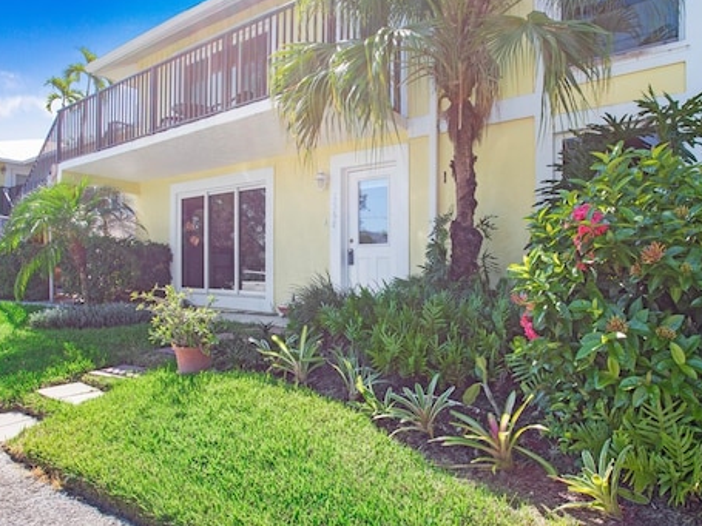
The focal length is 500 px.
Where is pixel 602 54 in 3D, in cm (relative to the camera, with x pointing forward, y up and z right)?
(468, 198, 239)

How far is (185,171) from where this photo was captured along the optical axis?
33.9 ft

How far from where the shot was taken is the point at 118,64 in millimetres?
12109

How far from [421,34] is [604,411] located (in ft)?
11.7

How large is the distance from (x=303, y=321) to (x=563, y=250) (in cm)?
297

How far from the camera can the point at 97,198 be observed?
30.4 feet

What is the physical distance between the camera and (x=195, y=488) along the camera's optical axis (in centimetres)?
270

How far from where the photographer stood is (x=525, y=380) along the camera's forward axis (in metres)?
3.02

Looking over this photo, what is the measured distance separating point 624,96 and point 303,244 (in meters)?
5.08

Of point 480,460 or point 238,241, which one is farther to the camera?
point 238,241

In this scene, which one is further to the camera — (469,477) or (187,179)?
(187,179)

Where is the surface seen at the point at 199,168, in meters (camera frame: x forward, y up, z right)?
(9.98, 1.85, -2.95)

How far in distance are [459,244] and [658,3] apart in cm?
330

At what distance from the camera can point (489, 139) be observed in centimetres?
617

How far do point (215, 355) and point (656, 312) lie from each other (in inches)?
155

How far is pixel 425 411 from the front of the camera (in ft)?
10.6

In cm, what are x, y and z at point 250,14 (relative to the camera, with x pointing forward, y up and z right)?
(964, 472, -189)

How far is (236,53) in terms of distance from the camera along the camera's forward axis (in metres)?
7.46

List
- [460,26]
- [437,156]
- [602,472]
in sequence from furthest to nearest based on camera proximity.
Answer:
[437,156]
[460,26]
[602,472]

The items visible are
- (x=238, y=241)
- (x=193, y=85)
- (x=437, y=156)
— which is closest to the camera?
(x=437, y=156)

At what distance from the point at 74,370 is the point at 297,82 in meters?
3.75

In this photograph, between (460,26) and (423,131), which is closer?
(460,26)

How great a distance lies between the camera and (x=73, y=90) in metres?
25.0
